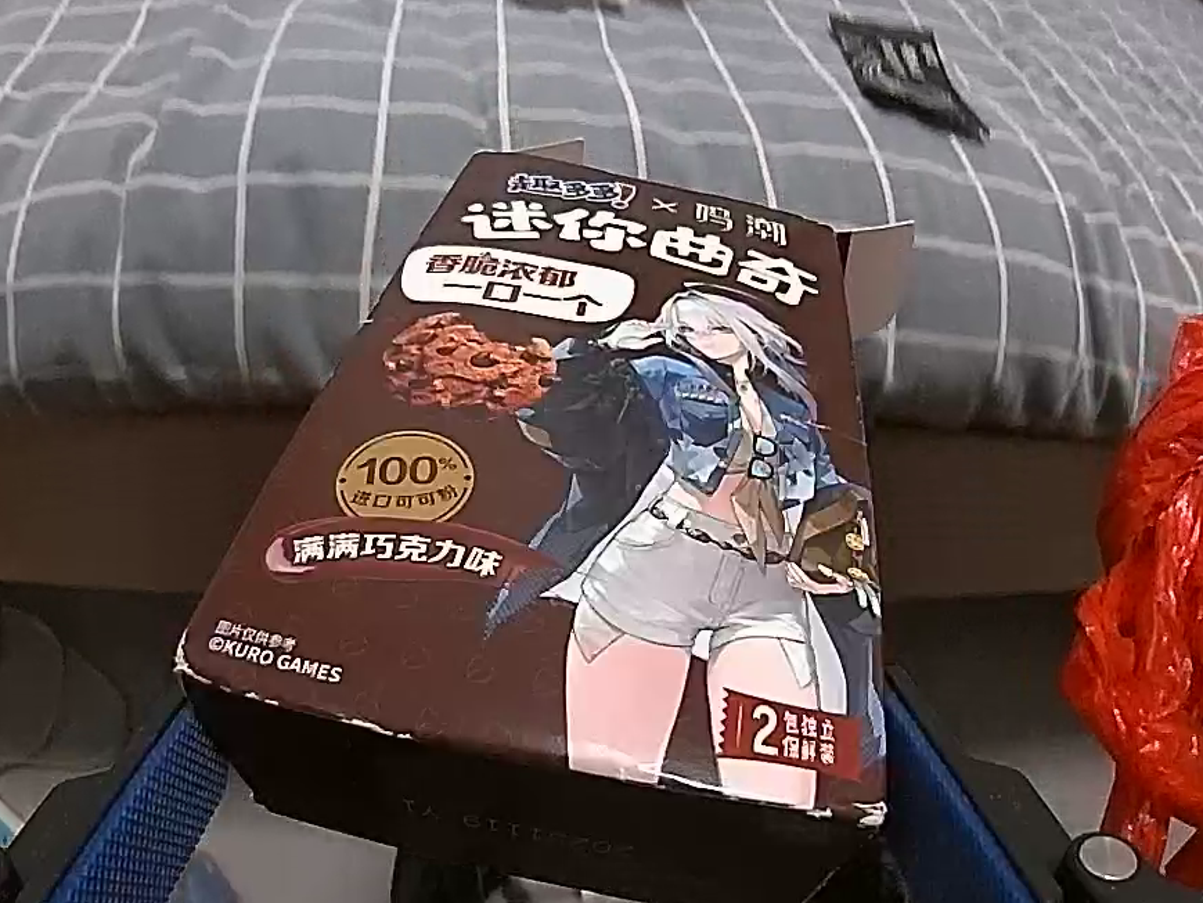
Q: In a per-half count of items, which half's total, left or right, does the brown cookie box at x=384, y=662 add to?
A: left
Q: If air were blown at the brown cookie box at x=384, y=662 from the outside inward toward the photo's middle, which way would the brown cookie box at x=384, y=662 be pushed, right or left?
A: right
